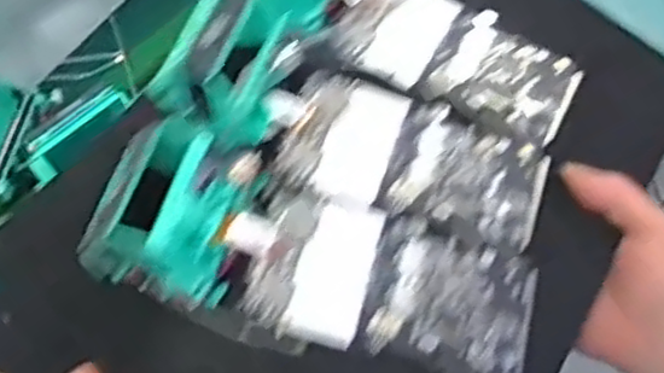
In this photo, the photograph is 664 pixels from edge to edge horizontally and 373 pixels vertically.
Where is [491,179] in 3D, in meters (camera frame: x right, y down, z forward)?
(0.081, -0.003, 0.407)

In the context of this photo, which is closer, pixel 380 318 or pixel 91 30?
pixel 380 318

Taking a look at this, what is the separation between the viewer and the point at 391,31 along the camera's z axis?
462mm

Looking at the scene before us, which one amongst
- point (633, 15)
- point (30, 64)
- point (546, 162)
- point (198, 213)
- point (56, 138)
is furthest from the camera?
point (633, 15)

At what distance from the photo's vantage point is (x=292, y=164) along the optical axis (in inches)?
15.70

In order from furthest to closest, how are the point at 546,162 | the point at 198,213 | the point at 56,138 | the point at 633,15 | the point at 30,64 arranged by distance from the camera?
1. the point at 633,15
2. the point at 30,64
3. the point at 56,138
4. the point at 546,162
5. the point at 198,213

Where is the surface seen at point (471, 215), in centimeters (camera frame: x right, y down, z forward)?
(6.9, 1.5, 40.0)

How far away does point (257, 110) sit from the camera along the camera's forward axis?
377mm

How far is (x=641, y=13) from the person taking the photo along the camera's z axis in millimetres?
1221

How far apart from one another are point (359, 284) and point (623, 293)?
154mm

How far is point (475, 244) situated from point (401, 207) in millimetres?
40

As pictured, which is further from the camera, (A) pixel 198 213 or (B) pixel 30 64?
(B) pixel 30 64

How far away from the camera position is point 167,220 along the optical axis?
0.334 m

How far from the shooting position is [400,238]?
1.255 feet

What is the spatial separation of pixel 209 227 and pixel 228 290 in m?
0.030

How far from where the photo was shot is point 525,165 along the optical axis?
0.417 m

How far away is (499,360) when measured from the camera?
36.3 centimetres

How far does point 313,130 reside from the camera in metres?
0.406

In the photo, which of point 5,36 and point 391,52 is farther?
point 5,36

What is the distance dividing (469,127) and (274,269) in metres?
0.130

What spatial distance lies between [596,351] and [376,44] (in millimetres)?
211

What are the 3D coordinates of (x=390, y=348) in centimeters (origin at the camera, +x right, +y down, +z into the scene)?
(2.6, 7.3, 35.8)
